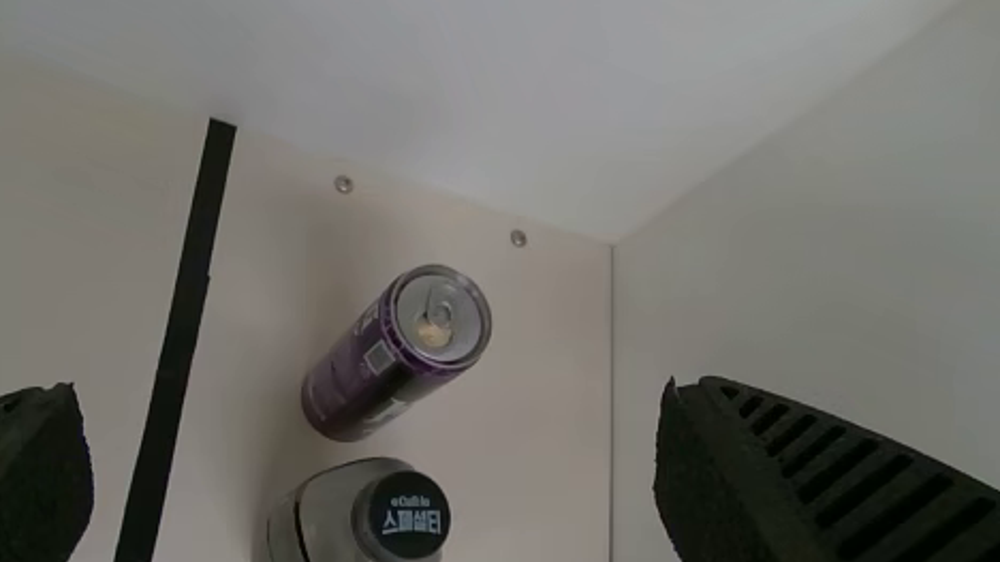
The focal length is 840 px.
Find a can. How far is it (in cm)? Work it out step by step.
Location: (424, 332)
Edge pixels: (358, 319), (430, 392)
Size in pixels = √((430 - 358)² + (392 - 319)²) = 103 px
Actual size ≈ 5.2 cm
Depth = focal length × actual size / size in pixels = 840 × 5.2 / 103 = 42.4 cm
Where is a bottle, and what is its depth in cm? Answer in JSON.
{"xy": [353, 539], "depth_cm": 35.9}
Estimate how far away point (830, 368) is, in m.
0.45
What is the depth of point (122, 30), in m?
0.49
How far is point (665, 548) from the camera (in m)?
0.54
